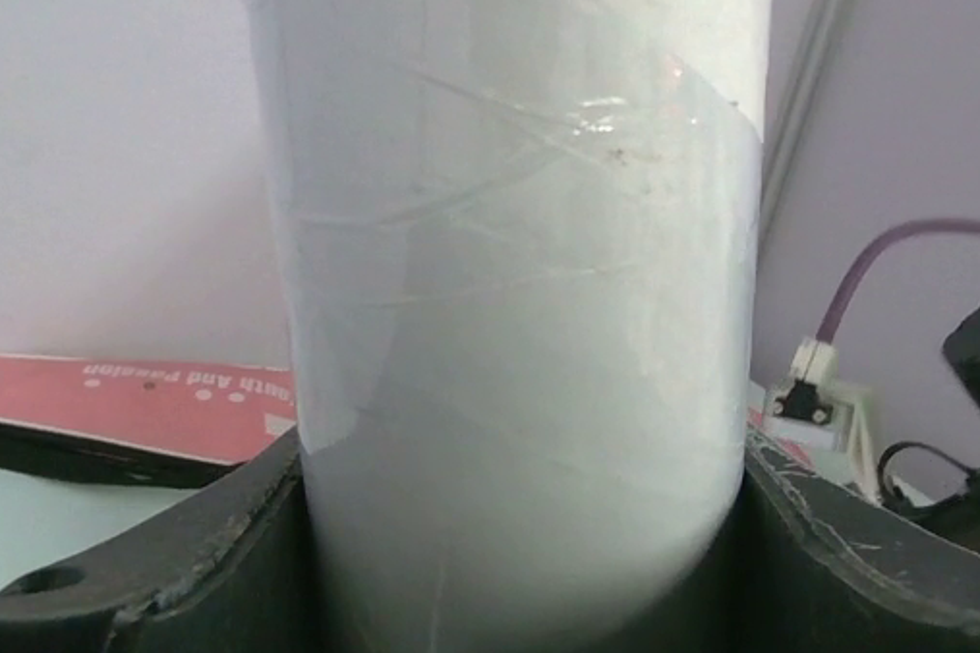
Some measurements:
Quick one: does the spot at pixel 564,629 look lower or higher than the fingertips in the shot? The spot at pixel 564,629 is lower in the shot.
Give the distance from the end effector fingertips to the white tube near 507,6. The fingertips are 3.5 inches from the white tube near 507,6.
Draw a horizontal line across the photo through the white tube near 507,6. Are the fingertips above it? No.
